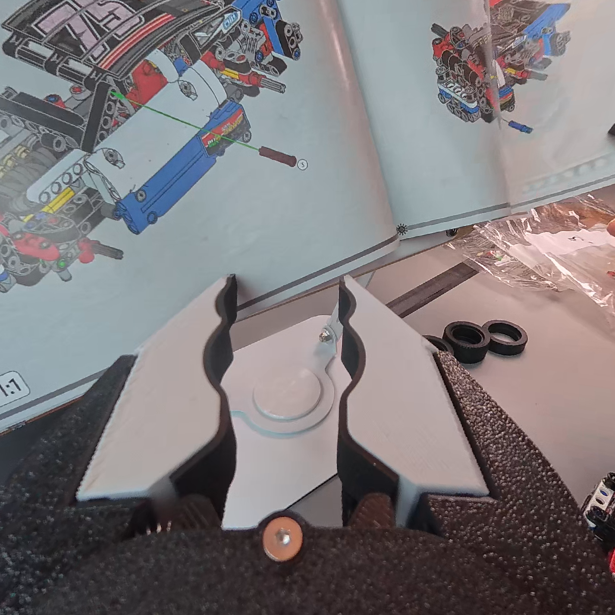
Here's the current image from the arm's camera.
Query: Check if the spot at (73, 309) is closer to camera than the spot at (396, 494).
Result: No.
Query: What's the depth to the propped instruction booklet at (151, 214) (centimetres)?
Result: 13.4
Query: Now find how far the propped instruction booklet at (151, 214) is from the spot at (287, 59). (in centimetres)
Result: 8.7
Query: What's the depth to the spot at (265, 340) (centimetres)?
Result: 38.2
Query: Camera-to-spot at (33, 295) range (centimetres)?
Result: 12.5
